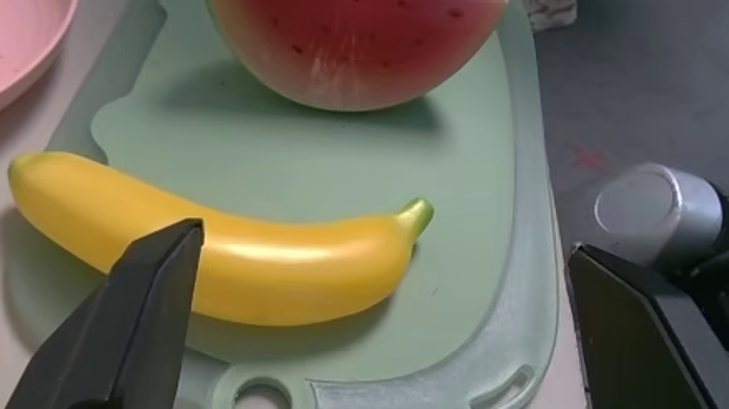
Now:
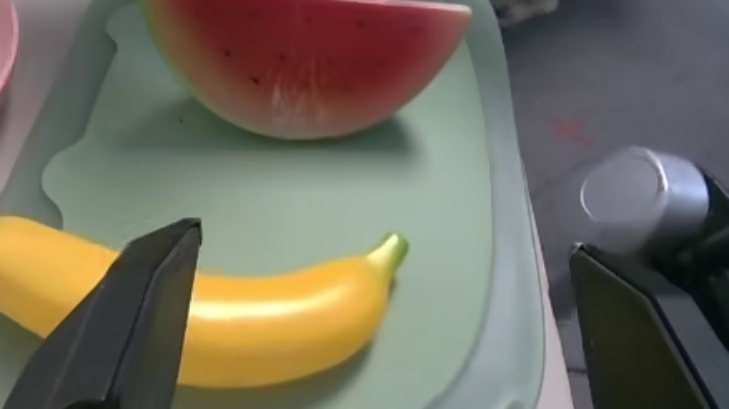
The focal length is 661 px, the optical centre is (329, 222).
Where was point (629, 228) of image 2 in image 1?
[641, 242]
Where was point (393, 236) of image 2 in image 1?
[420, 201]
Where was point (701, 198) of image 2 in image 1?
[715, 216]
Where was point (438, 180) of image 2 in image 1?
[464, 159]
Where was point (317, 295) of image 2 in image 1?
[346, 243]
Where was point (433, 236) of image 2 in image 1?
[456, 209]
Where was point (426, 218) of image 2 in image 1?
[451, 192]
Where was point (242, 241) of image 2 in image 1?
[275, 198]
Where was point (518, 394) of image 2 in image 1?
[529, 359]
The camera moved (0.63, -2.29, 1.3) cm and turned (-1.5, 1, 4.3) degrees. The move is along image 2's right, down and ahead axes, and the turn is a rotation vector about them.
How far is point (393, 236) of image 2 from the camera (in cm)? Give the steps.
Same point in image 1: (420, 201)
Lens distortion: small
With the camera's turn undone = (420, 201) rotated by (1.5, -1, -4.3) degrees = (406, 177)
Shift in y = 177 - 236 = -59 px
Pixels from centre = 177 - 222 = -45 px
Depth = (focal length * move down - pixels from centre * move ahead) / shift = (661 * (-2.29) - (-45) * 1.3) / (-59) = (-1513.69 - (-58.5)) / (-59) = -1455.19 / (-59) = 24.7 cm
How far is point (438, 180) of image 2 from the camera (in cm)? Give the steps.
Same point in image 1: (464, 159)
Lens distortion: small
With the camera's turn undone = (464, 159) rotated by (1.5, -1, -4.3) degrees = (447, 132)
Shift in y = 132 - 180 = -48 px
Pixels from centre = 132 - 222 = -90 px
Depth = (focal length * move down - pixels from centre * move ahead) / shift = (661 * (-2.29) - (-90) * 1.3) / (-48) = (-1513.69 - (-117)) / (-48) = -1396.69 / (-48) = 29.1 cm
